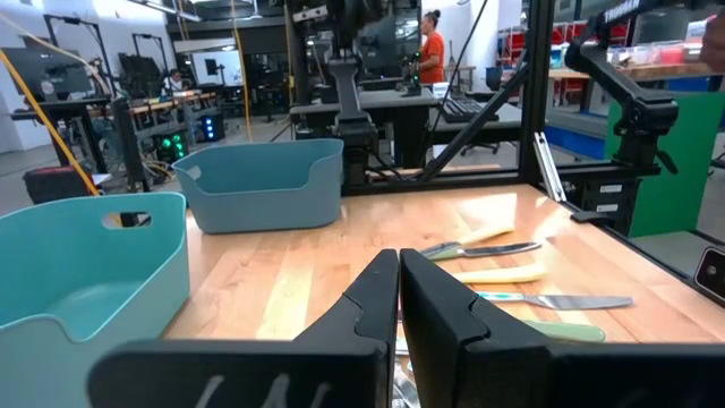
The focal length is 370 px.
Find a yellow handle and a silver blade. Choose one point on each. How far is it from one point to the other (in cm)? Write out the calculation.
Yellow handle: pixel (522, 273), depth ≈ 44.5 cm
Silver blade: pixel (560, 302), depth ≈ 39.6 cm
Difference in the image plane ≈ 3.0 cm
Depth difference = 44.5 - 39.6 = 4.9 cm
Distance = √(difference in the image plane² + depth difference²) = √(3.0² + 4.9²) = 5.7 cm
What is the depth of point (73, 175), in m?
3.352
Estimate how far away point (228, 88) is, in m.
4.788
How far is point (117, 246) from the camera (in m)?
0.468
